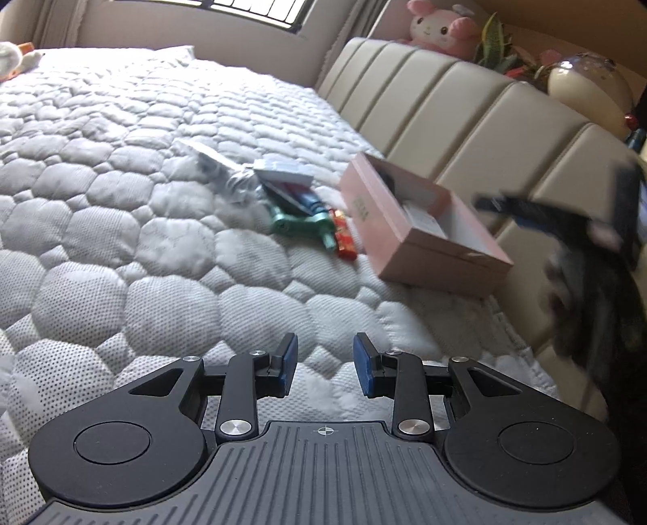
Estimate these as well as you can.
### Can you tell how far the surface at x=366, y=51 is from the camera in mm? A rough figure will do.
922 millimeters

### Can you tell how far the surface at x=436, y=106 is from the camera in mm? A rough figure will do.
594 millimeters

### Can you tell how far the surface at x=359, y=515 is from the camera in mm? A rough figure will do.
38 millimeters

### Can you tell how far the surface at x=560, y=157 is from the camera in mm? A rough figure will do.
346 millimeters

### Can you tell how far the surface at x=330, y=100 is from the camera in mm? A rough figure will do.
1084 millimeters

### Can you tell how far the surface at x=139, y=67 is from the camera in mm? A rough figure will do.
628 millimeters

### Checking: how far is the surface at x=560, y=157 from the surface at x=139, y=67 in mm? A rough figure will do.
1050 millimeters

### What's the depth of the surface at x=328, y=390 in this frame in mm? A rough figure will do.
193 millimeters

